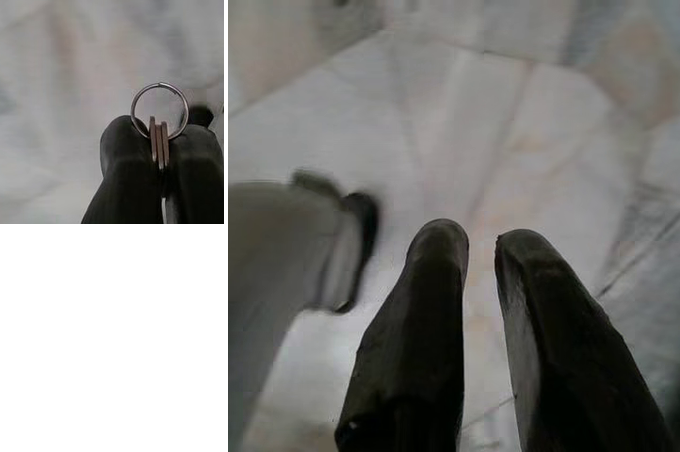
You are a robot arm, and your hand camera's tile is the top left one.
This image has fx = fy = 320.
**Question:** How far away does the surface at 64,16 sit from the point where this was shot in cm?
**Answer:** I'd estimate 63 cm.

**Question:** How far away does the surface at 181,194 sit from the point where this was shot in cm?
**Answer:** I'd estimate 7 cm.

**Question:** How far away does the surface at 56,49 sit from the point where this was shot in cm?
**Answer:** I'd estimate 64 cm.

